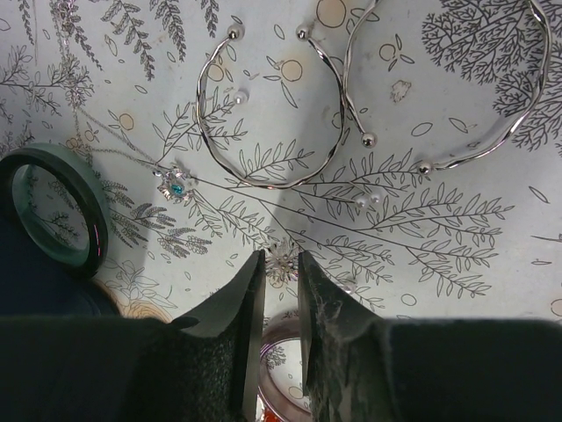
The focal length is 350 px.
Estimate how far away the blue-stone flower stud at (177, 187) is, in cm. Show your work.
Physical span: about 1.8 cm
Edges: (173, 167), (180, 202)
Span in pixels = sqrt((180 - 173)^2 + (202 - 167)^2) = 36 px
Distance from the camera = focal length * physical span / span in pixels = 350 * 1.8 / 36 = 17.5 cm
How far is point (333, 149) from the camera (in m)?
0.14
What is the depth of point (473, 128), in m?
0.12
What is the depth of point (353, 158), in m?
0.14
